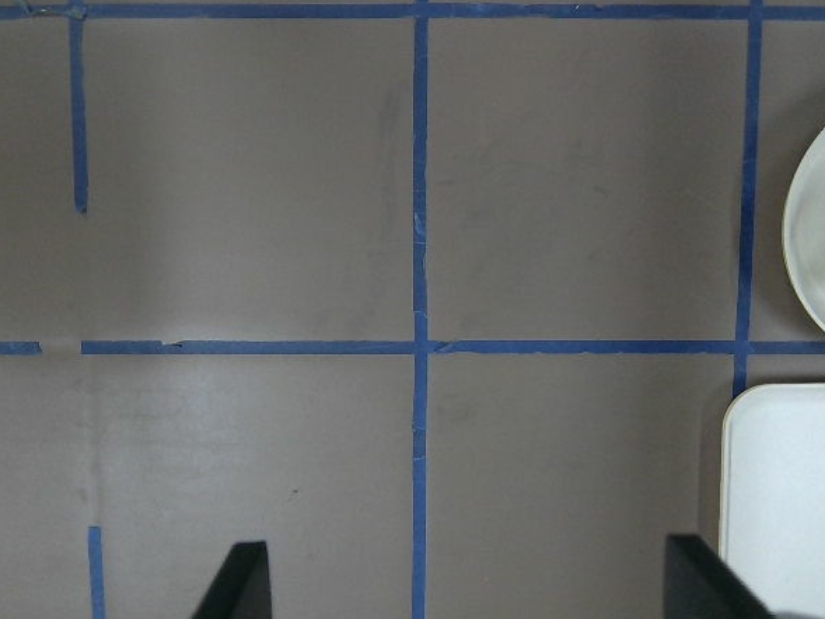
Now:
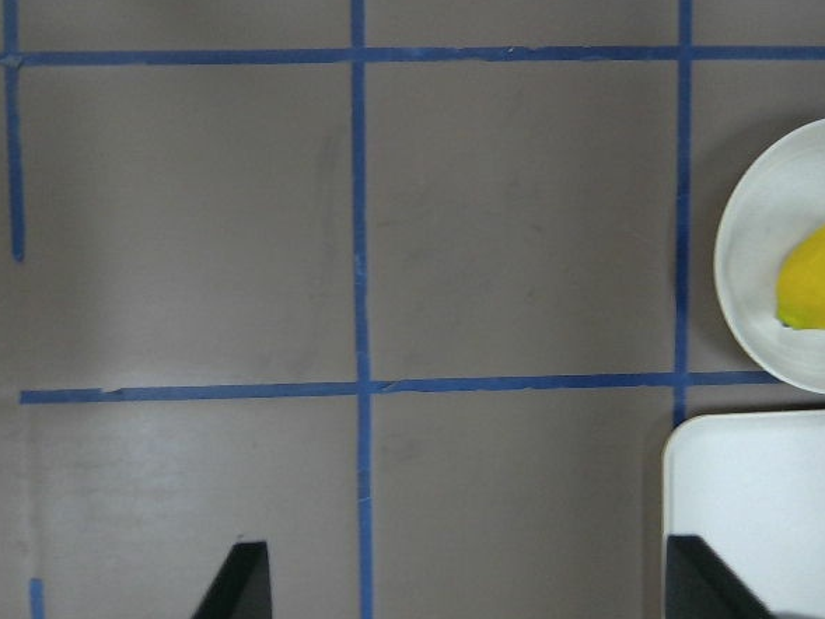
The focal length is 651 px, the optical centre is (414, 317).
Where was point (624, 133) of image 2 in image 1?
[691, 94]
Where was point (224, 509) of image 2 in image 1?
[279, 464]
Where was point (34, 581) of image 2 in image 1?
[92, 529]
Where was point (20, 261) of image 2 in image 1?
[83, 212]
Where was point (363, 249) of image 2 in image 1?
[423, 208]
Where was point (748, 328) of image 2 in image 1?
[814, 296]
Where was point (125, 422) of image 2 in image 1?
[184, 375]
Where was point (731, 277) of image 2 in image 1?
[798, 244]
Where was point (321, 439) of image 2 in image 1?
[376, 397]
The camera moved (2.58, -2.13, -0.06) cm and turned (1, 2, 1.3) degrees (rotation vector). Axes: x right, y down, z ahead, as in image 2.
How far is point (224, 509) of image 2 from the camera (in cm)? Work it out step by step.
Same point in image 1: (279, 464)
Lens distortion: small
With the camera's turn undone = (279, 464) rotated by (-1, -2, -1.3) degrees = (258, 481)
Shift in x = 258 - 224 = 34 px
Pixels from centre = 258 - 414 = -156 px
Depth = (focal length * move right - pixels from centre * move ahead) / shift = (651 * 2.58 - (-156) * (-0.06)) / 34 = (1679.58 - 9.36) / 34 = 1670.22 / 34 = 49.1 cm
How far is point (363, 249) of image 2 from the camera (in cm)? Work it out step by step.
Same point in image 1: (423, 208)
Lens distortion: small
With the camera's turn undone = (423, 208) rotated by (-1, -2, -1.3) degrees = (398, 220)
Shift in x = 398 - 363 = 35 px
Pixels from centre = 398 - 414 = -16 px
Depth = (focal length * move right - pixels from centre * move ahead) / shift = (651 * 2.58 - (-16) * (-0.06)) / 35 = (1679.58 - 0.96) / 35 = 1678.62 / 35 = 48.0 cm
